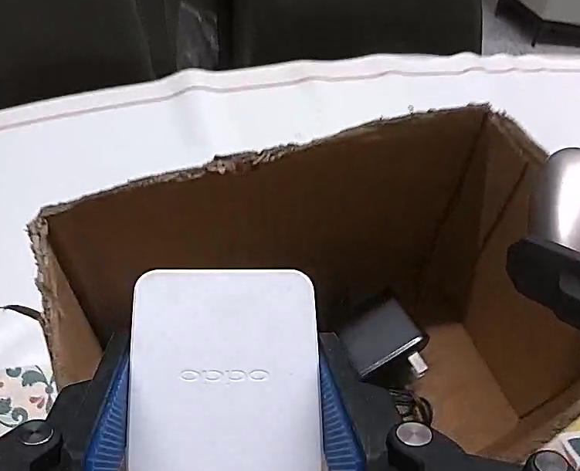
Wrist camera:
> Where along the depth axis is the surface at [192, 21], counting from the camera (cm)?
142.8
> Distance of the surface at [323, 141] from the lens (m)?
0.194
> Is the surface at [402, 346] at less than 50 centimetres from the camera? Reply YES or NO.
YES
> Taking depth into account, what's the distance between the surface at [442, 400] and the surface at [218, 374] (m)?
0.220
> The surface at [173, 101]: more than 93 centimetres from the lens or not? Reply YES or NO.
NO
